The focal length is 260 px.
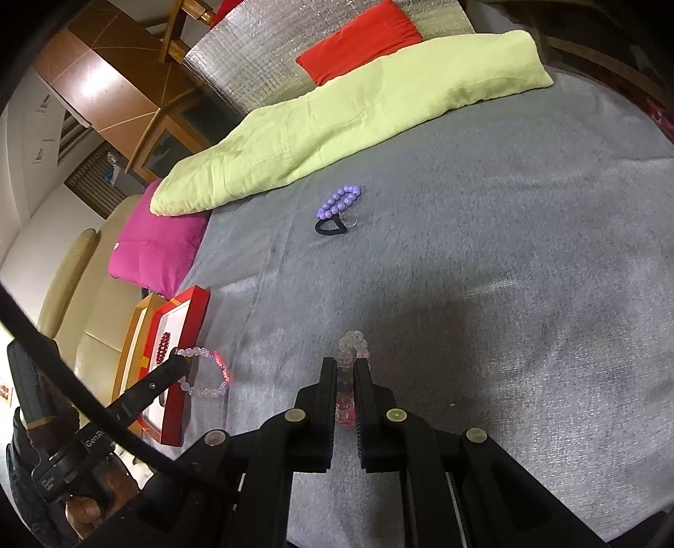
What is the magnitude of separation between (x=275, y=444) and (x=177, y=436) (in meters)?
0.350

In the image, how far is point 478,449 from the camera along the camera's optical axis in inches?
2.21

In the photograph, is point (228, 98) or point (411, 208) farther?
point (228, 98)

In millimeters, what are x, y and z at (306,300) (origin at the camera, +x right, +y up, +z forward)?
(-35, -3, 257)

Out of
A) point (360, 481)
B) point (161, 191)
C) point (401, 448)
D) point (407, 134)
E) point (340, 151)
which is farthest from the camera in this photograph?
point (161, 191)

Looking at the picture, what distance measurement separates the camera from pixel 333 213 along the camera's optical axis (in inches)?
11.48

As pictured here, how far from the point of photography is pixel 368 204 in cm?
27.7

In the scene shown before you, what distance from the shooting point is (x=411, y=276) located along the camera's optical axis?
0.652 ft

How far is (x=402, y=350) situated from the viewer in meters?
0.173

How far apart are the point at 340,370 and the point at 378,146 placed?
349 millimetres

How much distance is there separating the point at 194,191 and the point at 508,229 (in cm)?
57.5

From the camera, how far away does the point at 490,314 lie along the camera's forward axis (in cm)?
14.8

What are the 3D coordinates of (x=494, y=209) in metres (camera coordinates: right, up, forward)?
(0.130, 0.074, 0.182)

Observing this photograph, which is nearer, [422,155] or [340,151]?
[422,155]

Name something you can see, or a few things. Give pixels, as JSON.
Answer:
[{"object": "pale bead bracelet", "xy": [207, 371]}]

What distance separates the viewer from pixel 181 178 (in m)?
0.471

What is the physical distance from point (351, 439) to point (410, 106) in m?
0.421

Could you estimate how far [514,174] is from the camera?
18.5 centimetres
